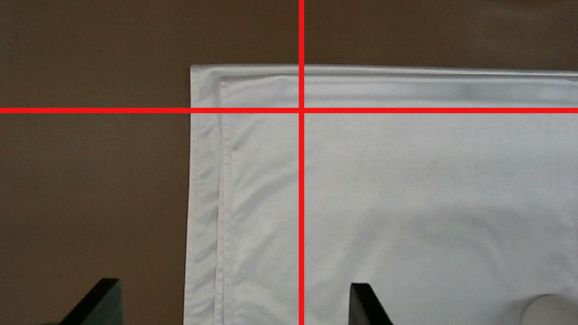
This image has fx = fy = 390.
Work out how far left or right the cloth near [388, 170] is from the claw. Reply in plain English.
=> Maybe 180 mm right.
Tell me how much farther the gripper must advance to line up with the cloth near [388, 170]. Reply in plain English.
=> About 356 mm along the axis.
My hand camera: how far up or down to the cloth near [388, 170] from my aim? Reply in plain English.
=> Moving 10 mm up aligns it.
